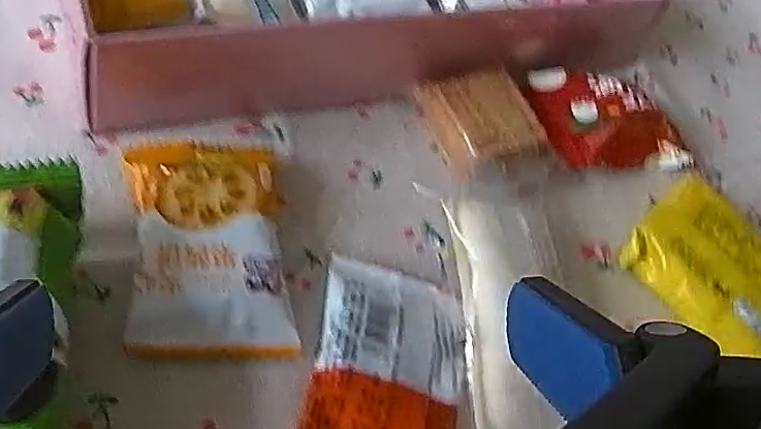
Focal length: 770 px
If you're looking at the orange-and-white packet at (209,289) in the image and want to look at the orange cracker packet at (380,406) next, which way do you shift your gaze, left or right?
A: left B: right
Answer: B: right
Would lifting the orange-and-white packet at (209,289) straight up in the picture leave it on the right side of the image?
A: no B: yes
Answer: A: no
